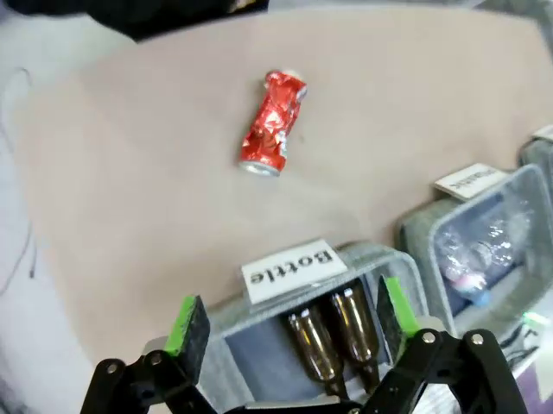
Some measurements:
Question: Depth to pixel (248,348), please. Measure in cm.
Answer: 38.3 centimeters

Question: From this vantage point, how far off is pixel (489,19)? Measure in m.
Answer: 0.494 meters

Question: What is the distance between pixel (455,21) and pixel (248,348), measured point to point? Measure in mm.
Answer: 686 millimeters

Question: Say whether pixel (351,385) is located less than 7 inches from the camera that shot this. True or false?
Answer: false

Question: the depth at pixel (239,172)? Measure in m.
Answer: 0.380 meters

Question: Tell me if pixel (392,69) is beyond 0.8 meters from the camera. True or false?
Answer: false

